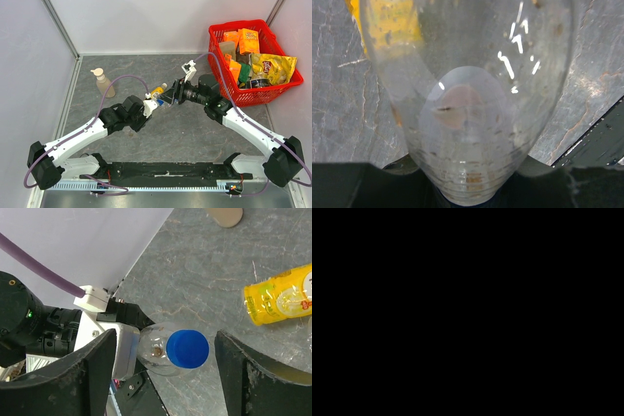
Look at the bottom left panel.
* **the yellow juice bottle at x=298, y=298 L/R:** right
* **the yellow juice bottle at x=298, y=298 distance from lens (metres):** 0.301
